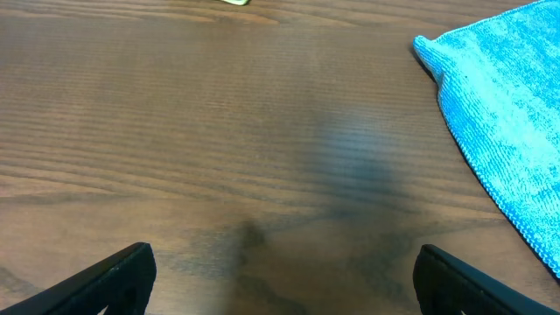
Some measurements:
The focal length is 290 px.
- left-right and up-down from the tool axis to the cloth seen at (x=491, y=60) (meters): 0.175 right, 0.042 up
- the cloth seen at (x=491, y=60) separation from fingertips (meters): 0.252
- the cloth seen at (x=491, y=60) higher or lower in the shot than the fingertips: higher
